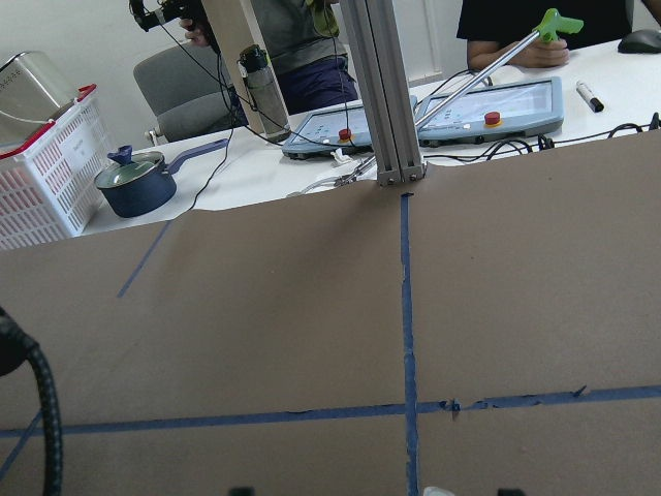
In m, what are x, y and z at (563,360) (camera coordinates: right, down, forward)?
(0.191, 0.094, 0.394)

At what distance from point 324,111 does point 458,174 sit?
660 millimetres

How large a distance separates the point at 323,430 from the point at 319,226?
319 millimetres

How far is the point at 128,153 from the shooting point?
1110 millimetres

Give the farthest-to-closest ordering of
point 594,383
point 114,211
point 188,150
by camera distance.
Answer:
point 188,150, point 114,211, point 594,383

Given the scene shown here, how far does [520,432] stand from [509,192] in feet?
1.10

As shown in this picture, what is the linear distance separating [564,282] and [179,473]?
0.39 metres

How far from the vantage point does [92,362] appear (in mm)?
562

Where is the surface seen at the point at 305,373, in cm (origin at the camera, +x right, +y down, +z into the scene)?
(-2.5, 12.2, 45.7)

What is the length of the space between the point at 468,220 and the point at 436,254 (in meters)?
0.07

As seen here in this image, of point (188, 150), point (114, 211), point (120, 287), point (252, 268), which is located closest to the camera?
point (252, 268)

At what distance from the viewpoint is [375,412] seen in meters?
0.40

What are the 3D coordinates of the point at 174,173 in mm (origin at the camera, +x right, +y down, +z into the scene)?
(-390, -181, 1182)

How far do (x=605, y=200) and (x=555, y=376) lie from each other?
25.8cm

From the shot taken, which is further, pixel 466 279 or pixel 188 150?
pixel 188 150

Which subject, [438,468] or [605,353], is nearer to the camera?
[438,468]

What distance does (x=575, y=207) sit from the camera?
1.799ft

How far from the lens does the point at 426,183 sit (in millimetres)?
678

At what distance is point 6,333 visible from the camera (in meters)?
0.22

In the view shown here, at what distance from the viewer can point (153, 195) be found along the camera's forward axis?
1104 mm

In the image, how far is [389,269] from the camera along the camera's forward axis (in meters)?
0.55

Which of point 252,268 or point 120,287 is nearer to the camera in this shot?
point 252,268

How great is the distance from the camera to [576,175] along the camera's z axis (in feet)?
1.96
